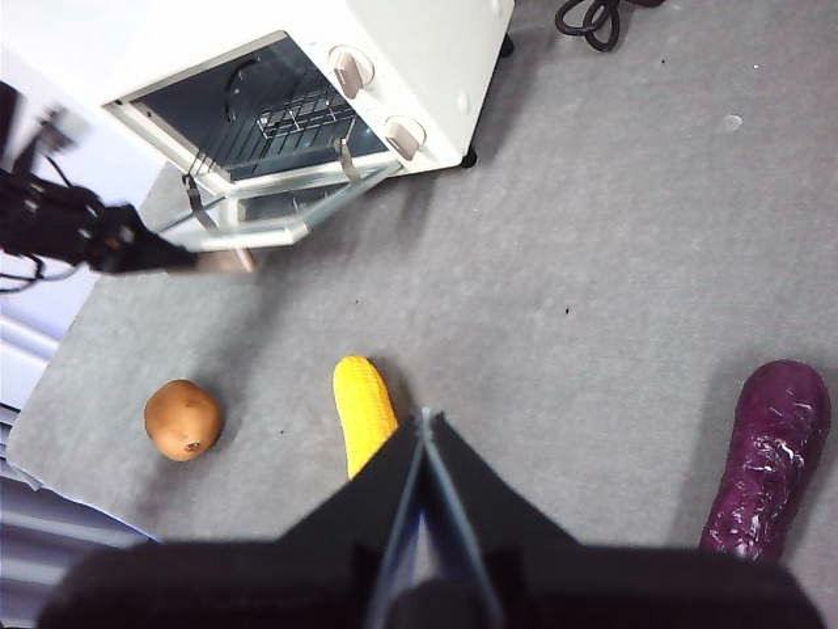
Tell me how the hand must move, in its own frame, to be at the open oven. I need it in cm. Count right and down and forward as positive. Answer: -2.6, -8.5, +37.2
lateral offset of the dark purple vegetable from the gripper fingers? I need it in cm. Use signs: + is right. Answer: +16.3
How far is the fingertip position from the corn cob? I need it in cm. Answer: 32.3
